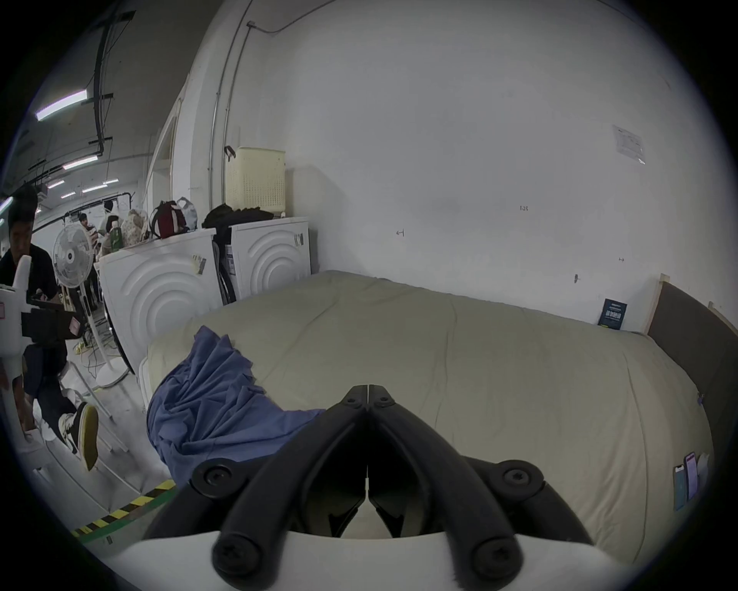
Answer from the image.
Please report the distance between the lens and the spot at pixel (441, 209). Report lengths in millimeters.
1028
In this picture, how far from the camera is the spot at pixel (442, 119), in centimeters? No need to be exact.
85
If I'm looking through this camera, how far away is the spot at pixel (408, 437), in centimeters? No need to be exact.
7
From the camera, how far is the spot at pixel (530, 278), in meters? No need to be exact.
0.89
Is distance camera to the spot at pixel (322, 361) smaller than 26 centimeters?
no
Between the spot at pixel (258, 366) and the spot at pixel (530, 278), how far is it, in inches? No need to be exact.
46
